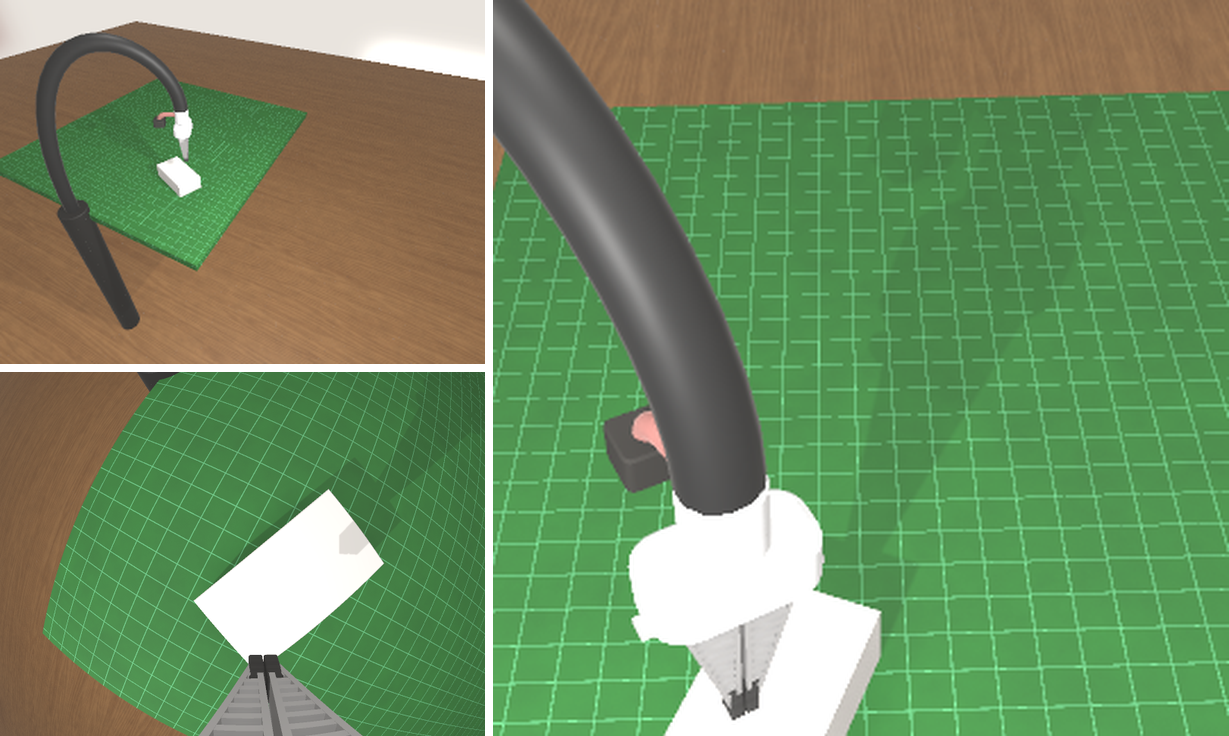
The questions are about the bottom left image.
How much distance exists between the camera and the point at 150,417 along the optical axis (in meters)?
0.257

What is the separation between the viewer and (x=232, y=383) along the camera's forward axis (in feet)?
0.830

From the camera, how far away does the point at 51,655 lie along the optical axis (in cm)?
108.3

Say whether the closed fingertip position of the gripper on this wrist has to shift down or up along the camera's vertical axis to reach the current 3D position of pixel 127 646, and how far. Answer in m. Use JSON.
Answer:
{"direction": "down", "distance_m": 0.048}

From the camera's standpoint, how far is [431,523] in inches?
9.47

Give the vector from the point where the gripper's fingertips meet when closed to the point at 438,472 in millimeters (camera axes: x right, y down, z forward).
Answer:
(261, -178, 111)

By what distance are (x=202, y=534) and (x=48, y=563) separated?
4.531ft

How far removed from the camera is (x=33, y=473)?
1101 mm

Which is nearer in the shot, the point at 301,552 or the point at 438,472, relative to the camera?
the point at 301,552

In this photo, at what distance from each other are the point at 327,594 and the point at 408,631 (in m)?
0.157

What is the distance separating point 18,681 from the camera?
43.43 inches

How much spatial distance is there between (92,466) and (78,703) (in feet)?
4.814

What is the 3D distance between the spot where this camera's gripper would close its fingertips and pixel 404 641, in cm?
22.9

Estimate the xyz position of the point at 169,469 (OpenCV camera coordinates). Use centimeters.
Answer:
(-8.4, -9.7, 25.5)

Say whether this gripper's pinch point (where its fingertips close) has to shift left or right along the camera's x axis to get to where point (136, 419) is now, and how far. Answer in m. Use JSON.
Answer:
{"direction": "left", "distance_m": 0.152}

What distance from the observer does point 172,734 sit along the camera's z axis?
1.045m

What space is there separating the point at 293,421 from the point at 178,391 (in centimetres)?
15.6

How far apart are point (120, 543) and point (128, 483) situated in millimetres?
73

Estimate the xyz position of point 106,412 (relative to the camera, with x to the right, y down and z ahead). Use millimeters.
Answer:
(-798, -833, 1078)

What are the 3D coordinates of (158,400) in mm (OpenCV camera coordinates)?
(-112, -203, 257)

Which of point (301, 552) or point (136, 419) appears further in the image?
point (136, 419)

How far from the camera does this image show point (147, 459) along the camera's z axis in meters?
0.256

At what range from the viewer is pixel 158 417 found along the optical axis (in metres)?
0.256

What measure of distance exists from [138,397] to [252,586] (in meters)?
1.401

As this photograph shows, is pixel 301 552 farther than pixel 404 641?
No
